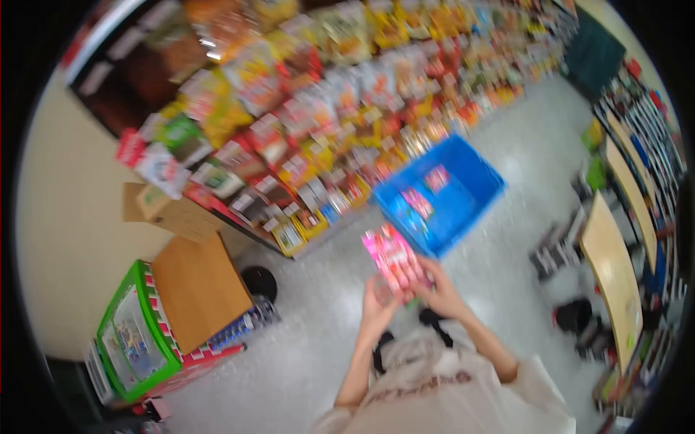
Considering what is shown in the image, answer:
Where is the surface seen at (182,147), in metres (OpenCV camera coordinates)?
(-0.592, -0.270, 0.546)

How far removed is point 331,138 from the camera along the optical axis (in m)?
1.00

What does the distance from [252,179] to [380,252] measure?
0.66 meters

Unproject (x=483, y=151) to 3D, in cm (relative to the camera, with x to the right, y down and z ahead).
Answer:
(110.2, -64.9, 161.1)

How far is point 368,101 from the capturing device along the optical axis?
913 millimetres

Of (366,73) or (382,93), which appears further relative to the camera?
(382,93)

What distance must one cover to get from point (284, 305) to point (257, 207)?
816 millimetres

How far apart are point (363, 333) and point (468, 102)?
1779 mm

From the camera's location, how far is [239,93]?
1.677 ft

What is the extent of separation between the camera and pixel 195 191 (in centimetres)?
61.0

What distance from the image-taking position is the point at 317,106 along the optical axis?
0.77 meters

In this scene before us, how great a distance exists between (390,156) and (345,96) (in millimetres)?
697

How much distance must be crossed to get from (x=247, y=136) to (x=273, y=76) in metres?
0.23

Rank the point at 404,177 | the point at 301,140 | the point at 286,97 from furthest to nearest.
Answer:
1. the point at 404,177
2. the point at 301,140
3. the point at 286,97

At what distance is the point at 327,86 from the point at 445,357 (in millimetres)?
918

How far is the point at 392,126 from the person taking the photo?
119.8cm

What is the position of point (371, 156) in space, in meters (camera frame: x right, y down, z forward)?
(0.088, -0.404, 1.225)

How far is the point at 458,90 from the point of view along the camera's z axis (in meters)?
1.22

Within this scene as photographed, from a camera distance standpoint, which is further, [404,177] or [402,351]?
[404,177]

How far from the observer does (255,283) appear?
1.45 m

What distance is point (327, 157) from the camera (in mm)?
1065

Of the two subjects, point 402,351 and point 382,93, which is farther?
point 382,93

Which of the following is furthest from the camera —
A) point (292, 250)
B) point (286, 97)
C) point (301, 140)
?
point (292, 250)
